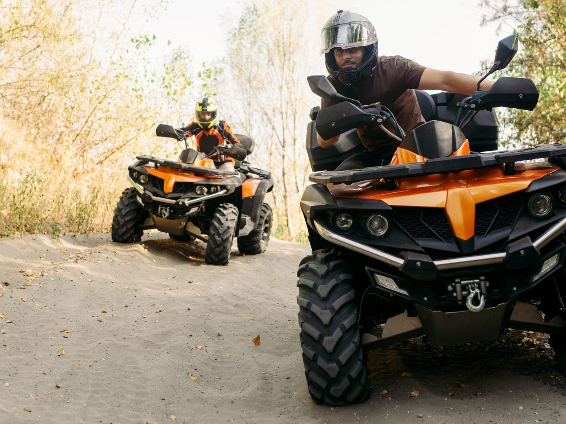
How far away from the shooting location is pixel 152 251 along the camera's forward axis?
9118mm

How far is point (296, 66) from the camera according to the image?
95.2 feet

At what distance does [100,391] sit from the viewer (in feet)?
12.2

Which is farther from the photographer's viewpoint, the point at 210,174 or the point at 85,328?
the point at 210,174

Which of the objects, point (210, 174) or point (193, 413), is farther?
point (210, 174)

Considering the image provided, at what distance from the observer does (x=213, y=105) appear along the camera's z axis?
33.2 feet

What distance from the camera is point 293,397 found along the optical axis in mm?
3611

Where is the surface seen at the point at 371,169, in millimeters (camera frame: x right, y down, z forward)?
(461, -220, 3153)

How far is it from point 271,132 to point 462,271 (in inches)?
1110

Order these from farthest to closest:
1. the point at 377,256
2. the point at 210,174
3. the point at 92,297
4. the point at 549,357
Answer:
the point at 210,174 > the point at 92,297 > the point at 549,357 > the point at 377,256

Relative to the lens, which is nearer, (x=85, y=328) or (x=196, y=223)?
(x=85, y=328)

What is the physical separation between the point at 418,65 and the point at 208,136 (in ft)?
21.7

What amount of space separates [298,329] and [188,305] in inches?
49.3

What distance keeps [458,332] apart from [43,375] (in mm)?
2643

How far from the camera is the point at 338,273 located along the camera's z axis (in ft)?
10.5

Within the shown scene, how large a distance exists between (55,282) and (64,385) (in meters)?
2.77

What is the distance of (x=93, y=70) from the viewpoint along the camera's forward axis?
52.1 ft

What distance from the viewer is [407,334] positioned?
3.18m

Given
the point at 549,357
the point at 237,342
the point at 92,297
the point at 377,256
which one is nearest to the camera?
the point at 377,256

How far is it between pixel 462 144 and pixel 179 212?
577 centimetres

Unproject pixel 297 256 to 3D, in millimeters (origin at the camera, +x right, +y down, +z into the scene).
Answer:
(267, 809, 10888)

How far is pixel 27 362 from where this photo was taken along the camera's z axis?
4.22m

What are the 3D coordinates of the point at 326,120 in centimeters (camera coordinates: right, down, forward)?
(23, -49, 321)
